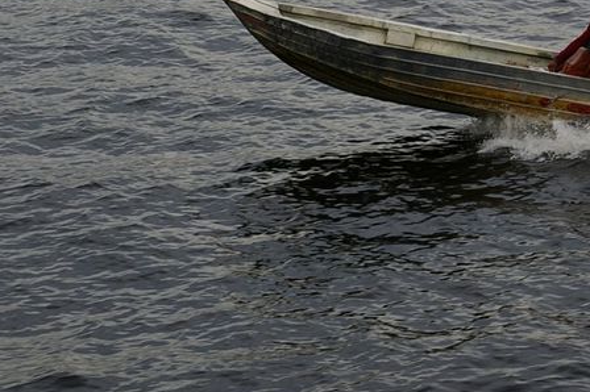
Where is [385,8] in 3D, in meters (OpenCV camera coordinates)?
(1.74, -3.61, 29.47)

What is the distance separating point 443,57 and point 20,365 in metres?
8.04

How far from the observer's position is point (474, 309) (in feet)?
62.8

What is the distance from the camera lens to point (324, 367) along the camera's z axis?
18.1m

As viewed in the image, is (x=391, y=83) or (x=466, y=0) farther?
(x=466, y=0)

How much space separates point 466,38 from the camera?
2397 centimetres

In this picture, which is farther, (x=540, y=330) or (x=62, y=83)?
(x=62, y=83)

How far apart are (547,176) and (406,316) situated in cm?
448

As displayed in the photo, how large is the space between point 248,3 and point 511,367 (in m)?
7.33

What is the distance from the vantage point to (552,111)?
76.1 feet

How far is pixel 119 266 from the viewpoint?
66.7 ft

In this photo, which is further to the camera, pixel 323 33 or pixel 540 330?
pixel 323 33

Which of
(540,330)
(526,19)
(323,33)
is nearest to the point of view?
(540,330)

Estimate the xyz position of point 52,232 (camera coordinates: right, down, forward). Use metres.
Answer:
(-3.32, 0.49, 21.21)

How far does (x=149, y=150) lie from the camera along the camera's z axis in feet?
78.2

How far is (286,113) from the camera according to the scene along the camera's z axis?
82.9ft

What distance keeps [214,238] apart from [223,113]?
460 centimetres

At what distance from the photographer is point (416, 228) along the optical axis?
21239 millimetres

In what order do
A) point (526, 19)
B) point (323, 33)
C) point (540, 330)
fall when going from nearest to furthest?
point (540, 330) → point (323, 33) → point (526, 19)

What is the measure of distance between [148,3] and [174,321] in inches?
480

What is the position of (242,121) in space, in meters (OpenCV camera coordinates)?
(-0.84, -1.21, 24.95)

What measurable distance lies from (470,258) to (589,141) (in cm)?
383

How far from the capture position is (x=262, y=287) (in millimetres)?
19908
